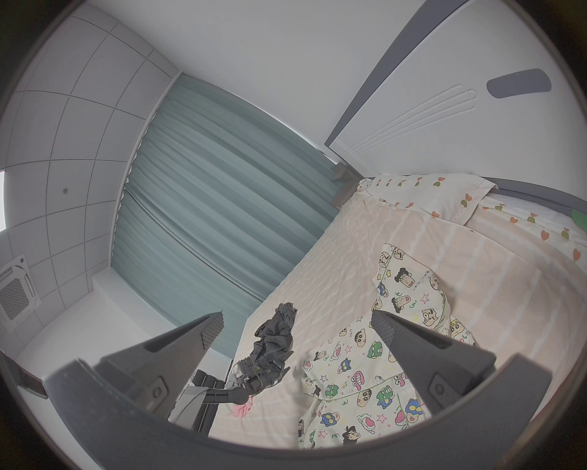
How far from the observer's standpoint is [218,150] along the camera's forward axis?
143.6 cm

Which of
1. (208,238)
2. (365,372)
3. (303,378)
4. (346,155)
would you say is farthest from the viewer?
(208,238)

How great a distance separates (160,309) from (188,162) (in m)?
2.325

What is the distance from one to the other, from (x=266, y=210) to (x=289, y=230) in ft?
1.048

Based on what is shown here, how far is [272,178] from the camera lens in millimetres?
1524

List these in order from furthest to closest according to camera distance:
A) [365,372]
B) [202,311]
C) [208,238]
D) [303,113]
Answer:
[202,311] → [208,238] → [303,113] → [365,372]

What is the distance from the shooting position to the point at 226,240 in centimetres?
167.2

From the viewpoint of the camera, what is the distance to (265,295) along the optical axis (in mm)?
1847

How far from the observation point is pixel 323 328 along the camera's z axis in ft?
1.961

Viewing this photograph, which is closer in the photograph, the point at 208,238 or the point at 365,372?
the point at 365,372

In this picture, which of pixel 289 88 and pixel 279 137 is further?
pixel 279 137

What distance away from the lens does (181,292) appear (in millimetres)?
1866

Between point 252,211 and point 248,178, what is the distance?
33.9 cm

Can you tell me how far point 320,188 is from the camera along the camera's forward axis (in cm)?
159.3

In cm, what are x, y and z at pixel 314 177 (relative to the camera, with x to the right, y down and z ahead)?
(22.5, -59.4, 156.1)

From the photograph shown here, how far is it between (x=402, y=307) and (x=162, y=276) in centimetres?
262.4

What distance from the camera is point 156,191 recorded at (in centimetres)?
152.5

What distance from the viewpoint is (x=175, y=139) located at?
1.379 m

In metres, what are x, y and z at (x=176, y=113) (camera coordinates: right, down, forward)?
(-1.368, -1.419, 1.291)

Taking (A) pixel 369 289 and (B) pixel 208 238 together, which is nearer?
(A) pixel 369 289

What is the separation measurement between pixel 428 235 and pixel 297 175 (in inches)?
54.66

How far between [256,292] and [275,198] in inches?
44.58

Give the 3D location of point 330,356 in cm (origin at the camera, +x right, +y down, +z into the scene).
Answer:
(12.8, 40.6, 44.4)
